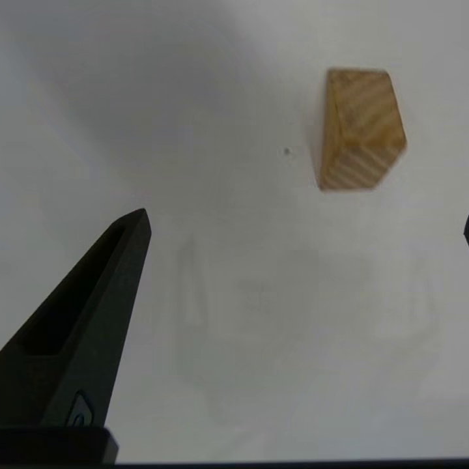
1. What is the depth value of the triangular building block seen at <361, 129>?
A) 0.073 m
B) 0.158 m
B) 0.158 m
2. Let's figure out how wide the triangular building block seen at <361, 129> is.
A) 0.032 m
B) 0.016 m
A) 0.032 m
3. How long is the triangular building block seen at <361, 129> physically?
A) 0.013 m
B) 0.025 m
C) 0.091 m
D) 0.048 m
D) 0.048 m
